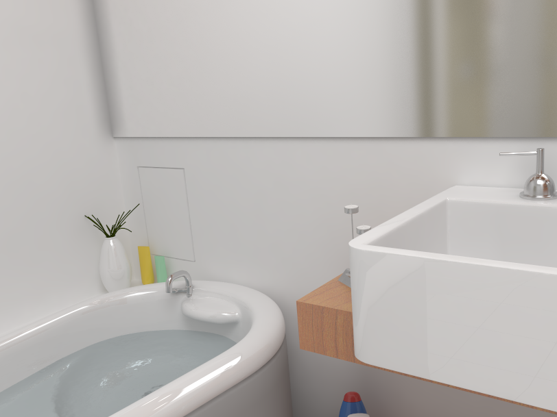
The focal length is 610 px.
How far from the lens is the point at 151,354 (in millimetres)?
1824

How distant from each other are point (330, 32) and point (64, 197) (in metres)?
1.08

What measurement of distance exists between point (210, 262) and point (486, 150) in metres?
1.02

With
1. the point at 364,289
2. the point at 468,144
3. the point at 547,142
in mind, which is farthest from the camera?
the point at 468,144

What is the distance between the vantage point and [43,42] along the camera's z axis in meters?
1.98

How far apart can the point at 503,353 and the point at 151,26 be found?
4.99ft

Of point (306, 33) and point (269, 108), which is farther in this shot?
point (269, 108)

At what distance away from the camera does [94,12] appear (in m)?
2.12

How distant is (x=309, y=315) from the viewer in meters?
1.40

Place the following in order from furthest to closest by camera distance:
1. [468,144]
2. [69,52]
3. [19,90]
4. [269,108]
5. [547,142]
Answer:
[69,52] > [19,90] > [269,108] > [468,144] > [547,142]

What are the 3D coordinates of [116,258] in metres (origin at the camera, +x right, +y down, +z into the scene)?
(-0.57, 0.18, 2.13)

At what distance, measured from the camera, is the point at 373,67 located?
1546 mm

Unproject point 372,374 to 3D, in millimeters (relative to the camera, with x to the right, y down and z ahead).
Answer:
(275, 489, 1779)

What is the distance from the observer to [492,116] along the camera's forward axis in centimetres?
140

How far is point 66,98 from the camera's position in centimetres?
206

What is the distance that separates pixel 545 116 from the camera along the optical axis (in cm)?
133

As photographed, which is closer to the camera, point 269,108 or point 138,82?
point 269,108

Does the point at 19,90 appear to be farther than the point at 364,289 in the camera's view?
Yes

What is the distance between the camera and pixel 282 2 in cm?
166

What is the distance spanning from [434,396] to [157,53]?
1.35 meters

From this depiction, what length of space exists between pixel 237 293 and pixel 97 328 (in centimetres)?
47

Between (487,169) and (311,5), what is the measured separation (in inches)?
24.5

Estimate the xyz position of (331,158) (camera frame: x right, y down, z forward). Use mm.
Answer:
(147, -139, 1692)
